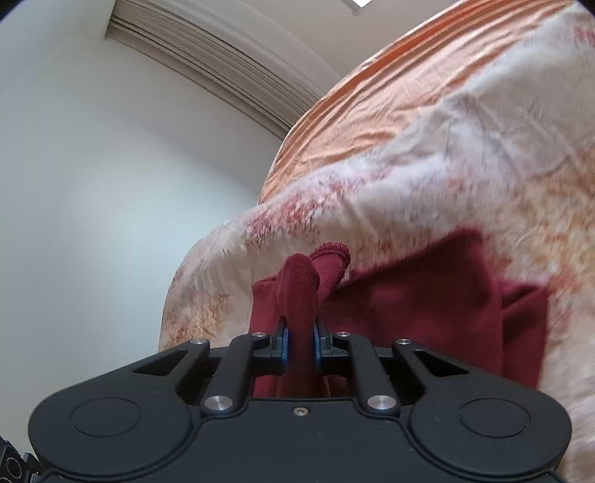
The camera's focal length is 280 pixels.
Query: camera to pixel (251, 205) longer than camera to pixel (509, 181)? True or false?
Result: true
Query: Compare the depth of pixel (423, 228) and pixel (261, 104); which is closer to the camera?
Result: pixel (423, 228)
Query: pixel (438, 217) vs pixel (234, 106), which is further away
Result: pixel (234, 106)
